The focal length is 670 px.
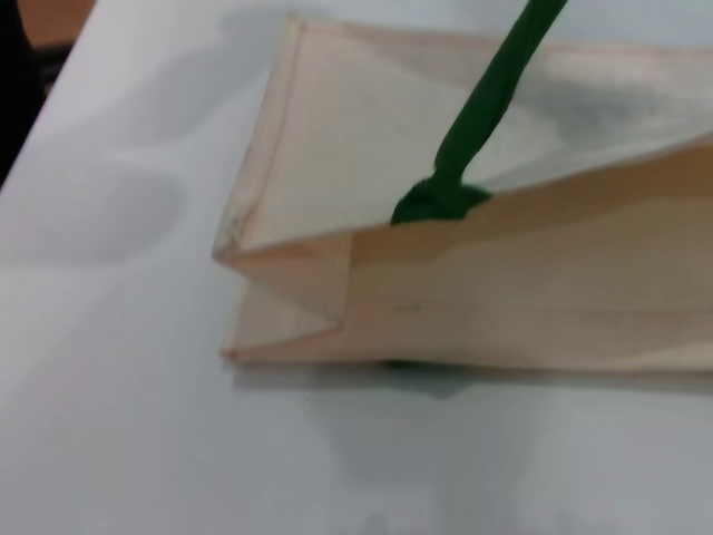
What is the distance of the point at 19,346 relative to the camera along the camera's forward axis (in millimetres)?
300

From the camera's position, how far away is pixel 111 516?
253 millimetres

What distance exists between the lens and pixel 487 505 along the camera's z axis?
0.834ft

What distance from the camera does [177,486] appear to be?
260mm

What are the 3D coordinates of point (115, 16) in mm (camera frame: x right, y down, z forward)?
(-170, -173, 465)

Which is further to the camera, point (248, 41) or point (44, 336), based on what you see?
point (248, 41)

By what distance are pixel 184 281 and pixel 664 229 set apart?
0.236 meters

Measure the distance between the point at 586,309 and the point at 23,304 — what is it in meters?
0.258

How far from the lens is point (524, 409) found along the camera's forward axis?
0.917 ft

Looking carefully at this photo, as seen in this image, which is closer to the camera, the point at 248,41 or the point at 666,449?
the point at 666,449

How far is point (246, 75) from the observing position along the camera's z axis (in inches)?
16.69

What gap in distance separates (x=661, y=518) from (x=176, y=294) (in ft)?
0.734

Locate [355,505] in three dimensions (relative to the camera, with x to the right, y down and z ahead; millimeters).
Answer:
(-3, 89, 255)

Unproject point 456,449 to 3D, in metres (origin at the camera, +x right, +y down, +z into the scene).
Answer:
(0.036, 0.072, 0.268)

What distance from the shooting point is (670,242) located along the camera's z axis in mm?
329

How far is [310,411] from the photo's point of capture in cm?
27.9

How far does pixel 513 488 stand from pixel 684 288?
0.423ft

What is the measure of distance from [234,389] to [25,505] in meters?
0.087

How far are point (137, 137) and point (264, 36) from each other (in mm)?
117

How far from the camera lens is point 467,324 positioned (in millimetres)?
301
